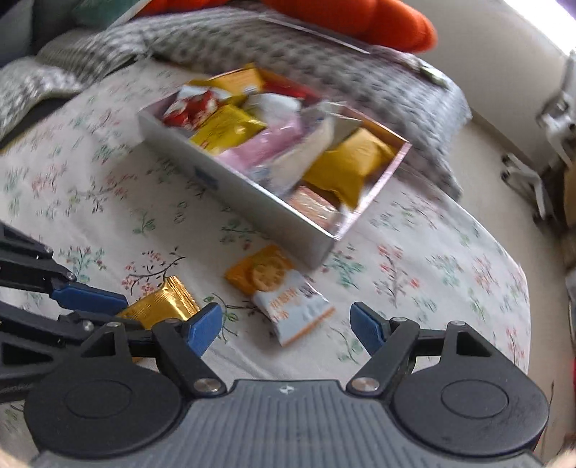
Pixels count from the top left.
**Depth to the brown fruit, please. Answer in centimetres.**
no brown fruit in this image

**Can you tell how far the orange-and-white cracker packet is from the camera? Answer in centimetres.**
~18.4 centimeters

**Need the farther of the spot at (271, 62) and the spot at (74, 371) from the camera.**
the spot at (271, 62)

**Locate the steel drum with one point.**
not in the image

